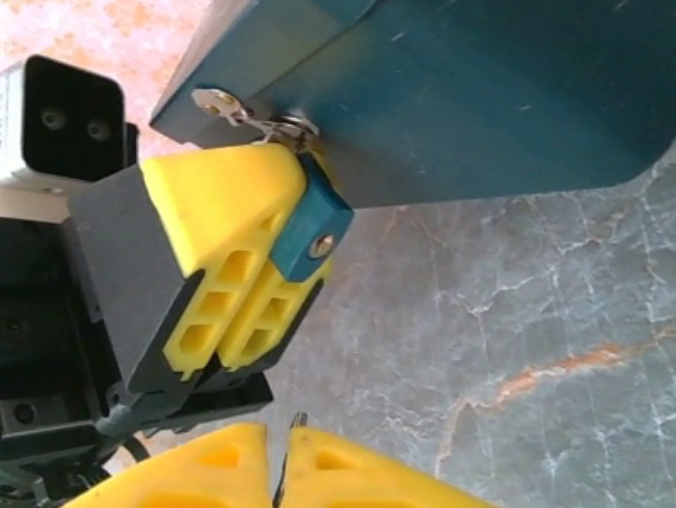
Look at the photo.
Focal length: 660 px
Please give distance of the spot at (x=130, y=195) from the padlock at (x=315, y=222). Give it in millimeters.
=> 49 millimetres
Please verify whether the lens is less than 300 millimetres from the spot at (x=501, y=152).
=> yes
What is the depth separation between the spot at (x=542, y=150) and the spot at (x=130, y=195), the farther of the two? Give it in millimeters.
=> 29 millimetres
Is the padlock at (x=315, y=222) less than 100 millimetres away from where the picture was taken?
=> no
How far does the spot at (x=417, y=76) lie from the point of view of this shot? Give it in millimeters.
=> 125 millimetres
How much distance separates the camera from the spot at (x=564, y=444)? Give it in millimeters.
=> 194 millimetres
Along the optical axis, what's the offset from the spot at (x=298, y=108) to the spot at (x=248, y=350)? Give it in millimeters.
=> 35 millimetres
